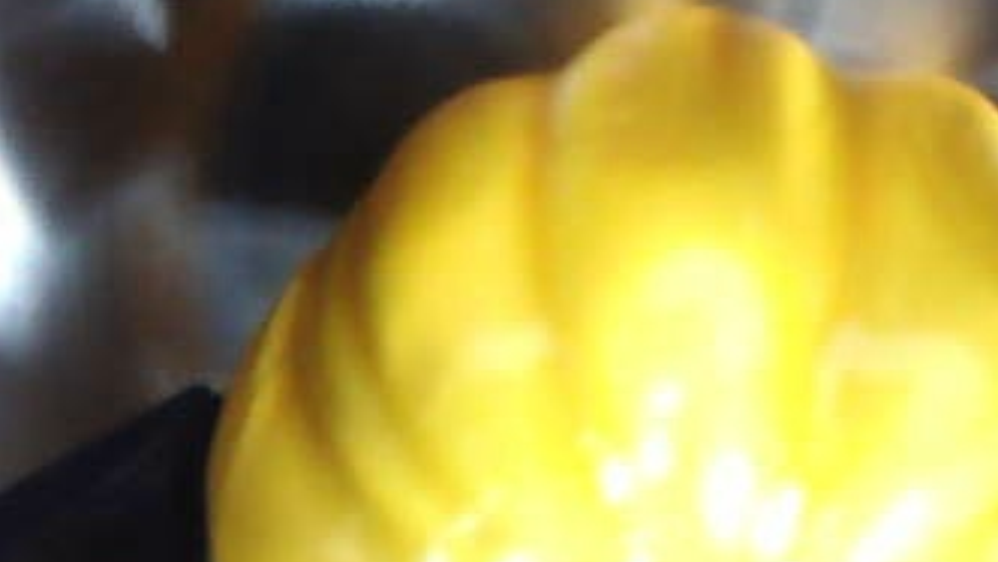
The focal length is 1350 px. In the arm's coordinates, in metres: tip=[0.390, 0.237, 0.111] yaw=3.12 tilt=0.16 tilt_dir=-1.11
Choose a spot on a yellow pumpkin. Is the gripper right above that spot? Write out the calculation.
Yellow pumpkin: pixel (698, 290)
Going straight down, the gripper lands at: (702, 426)
Gap right in the picture ≈ 0.001 m
Gap up in the picture ≈ 0.025 m
Picture right, in the arm's axes = (cos(yaw), sin(yaw)) = (cos(3.12), sin(3.12)) = (-1.000, 0.022)
Picture up, in the arm's axes = (-sin(yaw), cos(yaw)) = (-0.022, -1.000)
Move = gap right × picture right + gap up × picture up = 0.001 × (-1.000, 0.022) + 0.025 × (-0.022, -1.000) = (-0.002, -0.025) m
Goal = tip + move = (0.390, 0.237) + (-0.002, -0.025) = (0.388, 0.212) m
Distance to move = √((-0.002)² + (-0.025)²) = 0.025 m
Lined up (within 0.02 m)? 0.025 ≥ 0.02, so no
